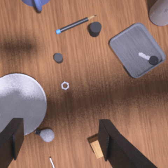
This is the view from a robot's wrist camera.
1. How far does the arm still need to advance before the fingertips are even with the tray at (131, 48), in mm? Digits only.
235
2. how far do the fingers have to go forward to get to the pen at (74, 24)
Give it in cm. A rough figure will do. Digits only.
25
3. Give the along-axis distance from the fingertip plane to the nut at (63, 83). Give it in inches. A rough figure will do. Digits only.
8
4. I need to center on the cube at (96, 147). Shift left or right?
right
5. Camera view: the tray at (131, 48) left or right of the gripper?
right
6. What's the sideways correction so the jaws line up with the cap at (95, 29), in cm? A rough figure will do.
7 to the right
